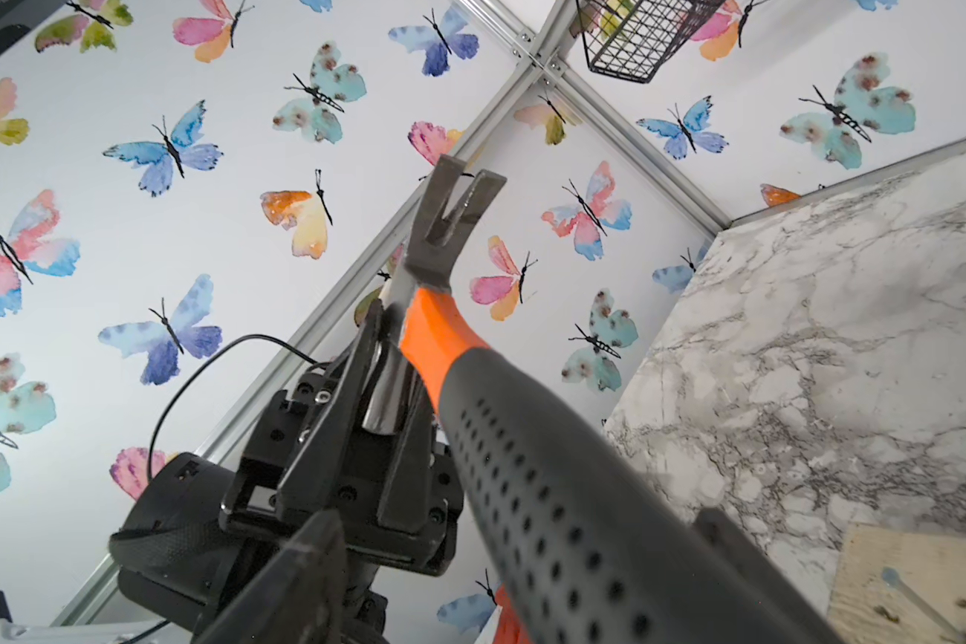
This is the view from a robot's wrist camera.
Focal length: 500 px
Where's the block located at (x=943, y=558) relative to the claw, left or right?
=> right
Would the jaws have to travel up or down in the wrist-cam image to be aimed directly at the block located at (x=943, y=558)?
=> down
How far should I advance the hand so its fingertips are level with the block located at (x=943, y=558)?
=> around 0.094 m
